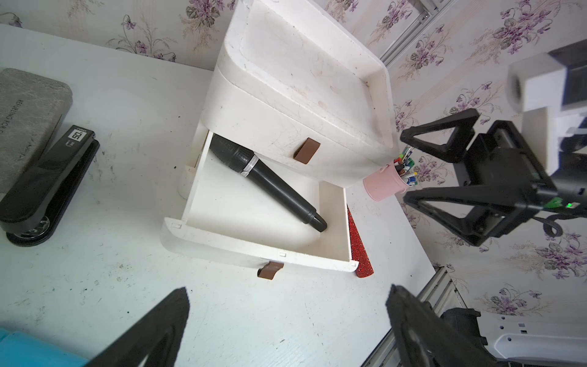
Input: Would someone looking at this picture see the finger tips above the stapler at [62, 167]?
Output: No.
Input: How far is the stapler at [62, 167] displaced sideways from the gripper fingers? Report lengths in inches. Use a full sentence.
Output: In the left-right direction, the stapler at [62, 167] is displaced from the claw by 11.0 in to the left.
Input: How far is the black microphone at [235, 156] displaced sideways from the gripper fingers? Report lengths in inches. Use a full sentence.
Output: In the left-right direction, the black microphone at [235, 156] is displaced from the claw by 3.1 in to the left.
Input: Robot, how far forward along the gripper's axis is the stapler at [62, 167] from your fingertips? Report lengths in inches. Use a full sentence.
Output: For the fingertips to be even with the stapler at [62, 167], the arm must advance 6.7 in.
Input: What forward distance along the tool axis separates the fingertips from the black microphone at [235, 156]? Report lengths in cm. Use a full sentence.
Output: Ignoring sideways offset, the black microphone at [235, 156] is ahead of the fingertips along the gripper's pointing direction by 21.6 cm.
